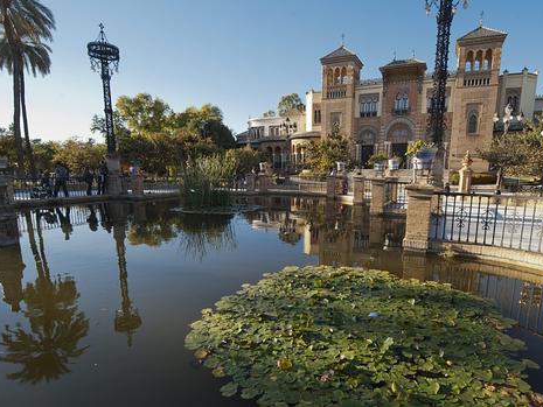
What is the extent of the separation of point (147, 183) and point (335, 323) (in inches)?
770

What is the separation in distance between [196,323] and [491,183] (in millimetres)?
28451

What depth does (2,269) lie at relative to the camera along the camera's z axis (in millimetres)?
5901

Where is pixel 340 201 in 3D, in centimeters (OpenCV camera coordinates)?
(352, -11, 1647)

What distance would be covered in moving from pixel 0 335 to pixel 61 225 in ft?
24.0

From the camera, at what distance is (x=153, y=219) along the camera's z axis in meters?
11.1

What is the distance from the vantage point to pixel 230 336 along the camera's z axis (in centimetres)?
337

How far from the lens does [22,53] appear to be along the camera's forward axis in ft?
69.5

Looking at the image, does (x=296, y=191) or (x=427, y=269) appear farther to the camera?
(x=296, y=191)

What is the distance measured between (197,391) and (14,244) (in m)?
7.03

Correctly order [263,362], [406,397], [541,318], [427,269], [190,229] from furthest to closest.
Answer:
[190,229] → [427,269] → [541,318] → [263,362] → [406,397]

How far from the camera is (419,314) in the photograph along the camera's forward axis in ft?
12.4

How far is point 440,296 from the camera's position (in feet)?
14.2

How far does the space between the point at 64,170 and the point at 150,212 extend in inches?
234

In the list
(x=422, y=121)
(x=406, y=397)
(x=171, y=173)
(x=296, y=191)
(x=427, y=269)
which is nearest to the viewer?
(x=406, y=397)

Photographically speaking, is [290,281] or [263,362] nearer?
[263,362]

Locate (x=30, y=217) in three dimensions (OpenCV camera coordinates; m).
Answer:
(-8.22, 0.48, 11.52)

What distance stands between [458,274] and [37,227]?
10.8 m

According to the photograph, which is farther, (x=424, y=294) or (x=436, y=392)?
(x=424, y=294)

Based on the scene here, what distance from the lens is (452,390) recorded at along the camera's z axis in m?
2.51

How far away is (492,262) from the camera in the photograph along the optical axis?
19.5ft

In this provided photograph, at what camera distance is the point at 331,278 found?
197 inches

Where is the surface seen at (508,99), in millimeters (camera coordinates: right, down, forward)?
(25697, -11244, 34408)
